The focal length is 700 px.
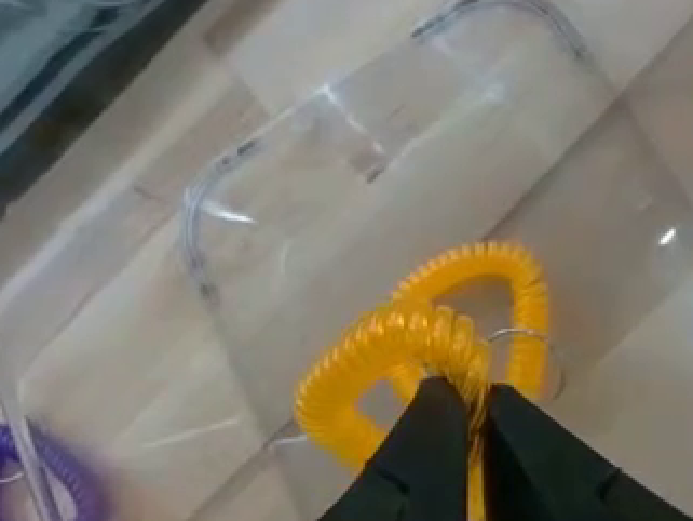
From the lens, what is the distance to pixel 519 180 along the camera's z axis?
0.208 metres

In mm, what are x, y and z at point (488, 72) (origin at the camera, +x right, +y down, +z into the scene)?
(45, -59, 218)

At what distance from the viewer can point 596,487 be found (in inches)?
2.70

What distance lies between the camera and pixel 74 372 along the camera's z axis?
253 mm

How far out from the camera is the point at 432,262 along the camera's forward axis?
20.4 cm

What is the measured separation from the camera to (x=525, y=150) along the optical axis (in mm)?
209

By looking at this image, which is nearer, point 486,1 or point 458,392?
point 458,392

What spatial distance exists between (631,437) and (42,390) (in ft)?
0.655

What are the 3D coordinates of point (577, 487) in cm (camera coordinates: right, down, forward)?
(2.4, 2.3, 6.9)

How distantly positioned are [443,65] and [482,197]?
0.046 metres

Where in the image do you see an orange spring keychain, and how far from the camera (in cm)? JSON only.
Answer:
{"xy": [422, 346], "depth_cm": 11.7}

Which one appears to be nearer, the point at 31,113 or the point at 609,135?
the point at 609,135

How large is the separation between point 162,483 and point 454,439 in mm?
175

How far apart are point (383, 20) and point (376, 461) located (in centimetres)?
18.8

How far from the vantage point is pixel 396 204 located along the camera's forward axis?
22.1 cm

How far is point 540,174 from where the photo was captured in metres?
0.206

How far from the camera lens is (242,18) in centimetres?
25.6
